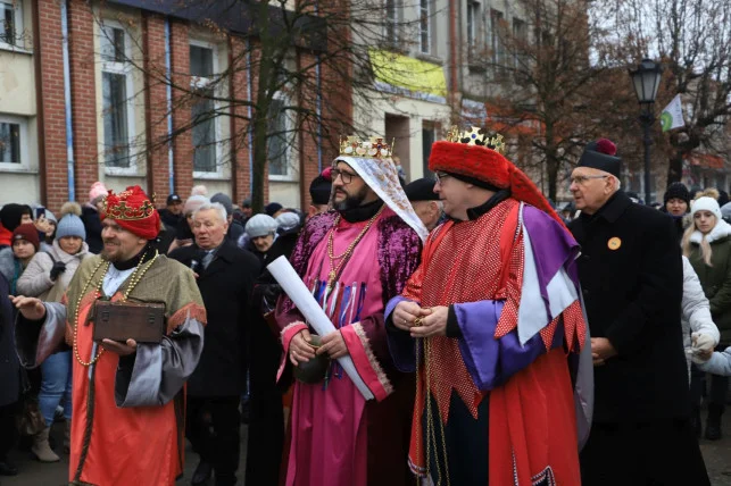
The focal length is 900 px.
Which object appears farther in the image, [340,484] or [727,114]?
[727,114]

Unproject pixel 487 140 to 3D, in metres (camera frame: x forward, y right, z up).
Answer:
(3.78, 0.51, 0.43)

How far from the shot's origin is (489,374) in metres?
3.50

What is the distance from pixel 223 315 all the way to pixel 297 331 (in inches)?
86.1

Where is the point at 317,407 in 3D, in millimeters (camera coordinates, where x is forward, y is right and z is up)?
(4426, -235, -810)

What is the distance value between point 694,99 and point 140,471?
24.4 meters

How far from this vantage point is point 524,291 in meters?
3.53

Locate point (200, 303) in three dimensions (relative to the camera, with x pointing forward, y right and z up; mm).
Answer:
(4984, -915, -338)

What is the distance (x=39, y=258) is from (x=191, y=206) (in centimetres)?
138

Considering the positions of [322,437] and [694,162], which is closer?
[322,437]

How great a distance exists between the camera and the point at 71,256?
7637mm

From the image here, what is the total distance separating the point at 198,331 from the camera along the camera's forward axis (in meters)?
4.87

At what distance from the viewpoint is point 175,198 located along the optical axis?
1236 centimetres

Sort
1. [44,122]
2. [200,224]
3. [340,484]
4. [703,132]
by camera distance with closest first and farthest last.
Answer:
[340,484] < [200,224] < [44,122] < [703,132]

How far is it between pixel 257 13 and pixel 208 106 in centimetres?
269

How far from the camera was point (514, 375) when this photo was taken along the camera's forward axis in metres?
3.59

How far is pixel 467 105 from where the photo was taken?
20.5 m

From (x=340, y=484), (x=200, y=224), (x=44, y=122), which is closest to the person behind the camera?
(x=340, y=484)

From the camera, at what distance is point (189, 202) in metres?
8.21

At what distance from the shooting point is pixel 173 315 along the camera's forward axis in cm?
484

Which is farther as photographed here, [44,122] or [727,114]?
[727,114]

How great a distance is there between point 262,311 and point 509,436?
2.39 metres

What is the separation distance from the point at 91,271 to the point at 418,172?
59.9ft
